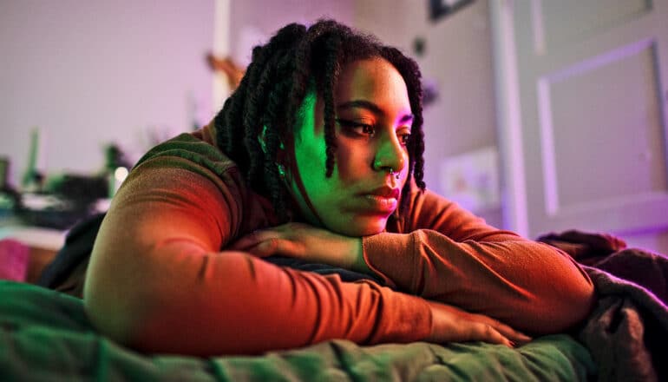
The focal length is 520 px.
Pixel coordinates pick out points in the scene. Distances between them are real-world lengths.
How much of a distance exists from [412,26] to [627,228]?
206 cm

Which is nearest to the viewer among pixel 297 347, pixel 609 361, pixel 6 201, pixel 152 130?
pixel 297 347

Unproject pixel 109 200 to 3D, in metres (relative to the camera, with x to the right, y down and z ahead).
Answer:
(-1.02, 0.04, 2.37)

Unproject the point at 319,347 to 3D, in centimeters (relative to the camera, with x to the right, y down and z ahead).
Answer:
(-2, 17, 58)

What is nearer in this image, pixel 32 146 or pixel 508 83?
pixel 32 146

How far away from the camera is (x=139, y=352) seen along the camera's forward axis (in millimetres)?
555

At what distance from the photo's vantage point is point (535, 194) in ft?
8.82

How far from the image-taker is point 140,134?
2721 millimetres

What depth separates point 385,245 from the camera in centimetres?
81

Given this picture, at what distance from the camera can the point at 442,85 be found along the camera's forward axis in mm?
3385

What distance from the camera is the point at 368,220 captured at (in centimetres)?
87

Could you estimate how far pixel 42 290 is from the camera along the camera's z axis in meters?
0.70

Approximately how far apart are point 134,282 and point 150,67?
2.46m

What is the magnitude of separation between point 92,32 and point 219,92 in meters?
0.74

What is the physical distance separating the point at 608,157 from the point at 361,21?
209 centimetres

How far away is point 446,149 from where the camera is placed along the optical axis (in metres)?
3.34

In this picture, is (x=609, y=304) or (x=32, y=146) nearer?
(x=609, y=304)

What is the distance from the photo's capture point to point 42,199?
2.27m

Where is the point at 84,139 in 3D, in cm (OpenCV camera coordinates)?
(-121, -25, 254)

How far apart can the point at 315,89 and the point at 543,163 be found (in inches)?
81.7

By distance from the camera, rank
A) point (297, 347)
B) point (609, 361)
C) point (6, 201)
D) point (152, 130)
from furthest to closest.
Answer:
point (152, 130) > point (6, 201) > point (609, 361) > point (297, 347)

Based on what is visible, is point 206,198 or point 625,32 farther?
point 625,32

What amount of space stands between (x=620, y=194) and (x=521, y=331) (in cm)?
181
